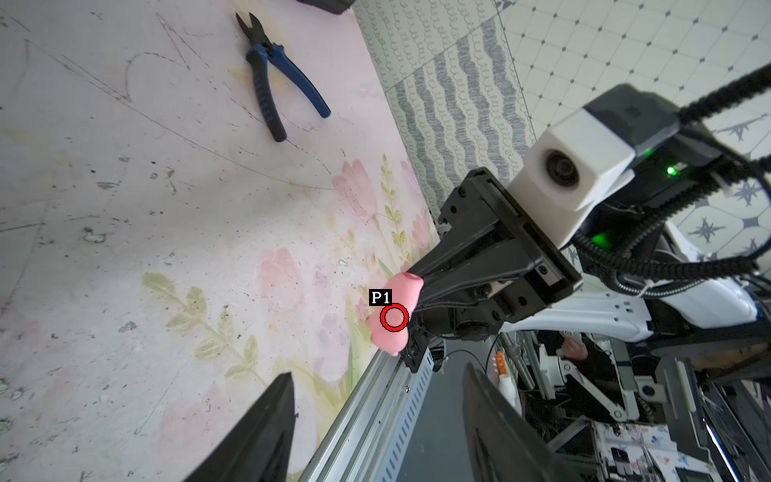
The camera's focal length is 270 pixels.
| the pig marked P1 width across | 22 mm |
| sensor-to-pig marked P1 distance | 151 mm |
